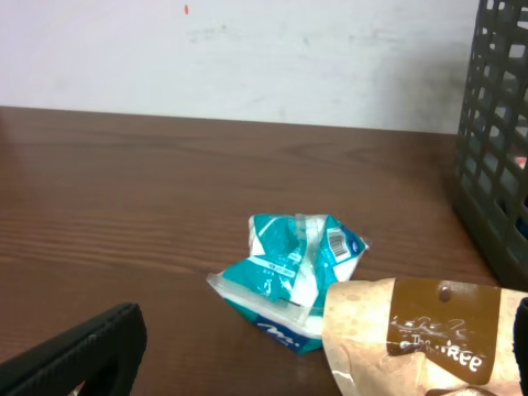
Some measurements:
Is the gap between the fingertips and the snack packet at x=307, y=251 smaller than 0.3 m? yes
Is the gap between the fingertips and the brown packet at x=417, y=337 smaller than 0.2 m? yes
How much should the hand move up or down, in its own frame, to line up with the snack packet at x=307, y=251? down 0.083 m
